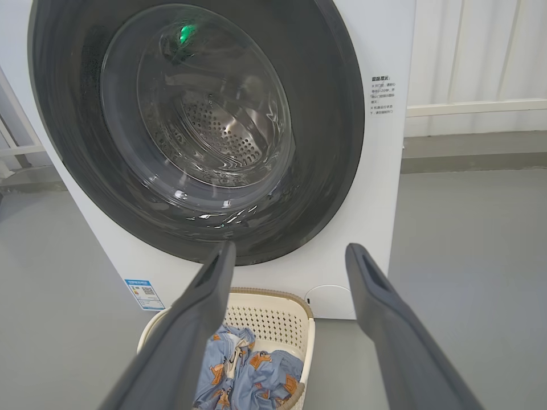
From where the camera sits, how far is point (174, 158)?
0.508m

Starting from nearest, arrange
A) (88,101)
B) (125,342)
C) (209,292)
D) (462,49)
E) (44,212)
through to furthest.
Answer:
1. (209,292)
2. (88,101)
3. (125,342)
4. (462,49)
5. (44,212)

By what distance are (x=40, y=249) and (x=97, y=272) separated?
341 millimetres

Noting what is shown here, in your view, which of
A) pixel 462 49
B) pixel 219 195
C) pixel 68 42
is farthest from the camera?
pixel 462 49

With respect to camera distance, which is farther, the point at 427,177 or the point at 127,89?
the point at 427,177

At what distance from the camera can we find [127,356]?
2.001 ft

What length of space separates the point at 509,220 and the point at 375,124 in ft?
2.411

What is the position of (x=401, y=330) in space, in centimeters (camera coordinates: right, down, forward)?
(3.2, 3.1, 7.0)

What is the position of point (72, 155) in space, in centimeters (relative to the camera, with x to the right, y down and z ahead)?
(-30.9, -7.6, 43.9)

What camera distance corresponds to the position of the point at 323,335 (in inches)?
23.38

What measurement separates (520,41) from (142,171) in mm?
1329

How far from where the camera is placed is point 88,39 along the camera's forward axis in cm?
35.8

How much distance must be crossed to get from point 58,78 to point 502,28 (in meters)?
1.334

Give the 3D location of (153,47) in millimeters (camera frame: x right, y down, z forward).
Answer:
(-166, -219, 393)

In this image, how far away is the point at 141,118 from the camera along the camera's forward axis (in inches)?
18.45

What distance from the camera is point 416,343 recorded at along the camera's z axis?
0.066 meters

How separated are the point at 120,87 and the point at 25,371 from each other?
0.648 meters

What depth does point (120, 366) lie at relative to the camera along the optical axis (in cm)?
59.2

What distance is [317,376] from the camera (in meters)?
0.525

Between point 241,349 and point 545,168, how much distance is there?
1260 millimetres

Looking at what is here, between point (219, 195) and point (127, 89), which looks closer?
point (127, 89)

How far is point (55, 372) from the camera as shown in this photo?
601 mm

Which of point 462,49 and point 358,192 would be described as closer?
point 358,192
